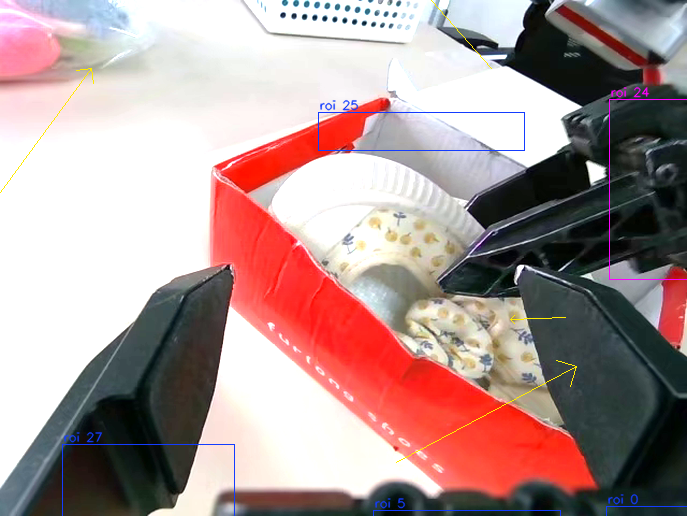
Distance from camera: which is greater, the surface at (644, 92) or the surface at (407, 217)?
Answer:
surface at (407, 217)
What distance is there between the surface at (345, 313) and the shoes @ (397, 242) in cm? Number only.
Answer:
4.1
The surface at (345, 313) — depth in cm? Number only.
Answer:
16.0
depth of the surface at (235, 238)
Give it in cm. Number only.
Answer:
19.3
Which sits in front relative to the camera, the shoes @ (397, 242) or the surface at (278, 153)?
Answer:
shoes @ (397, 242)
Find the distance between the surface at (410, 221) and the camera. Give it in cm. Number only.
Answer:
18.3
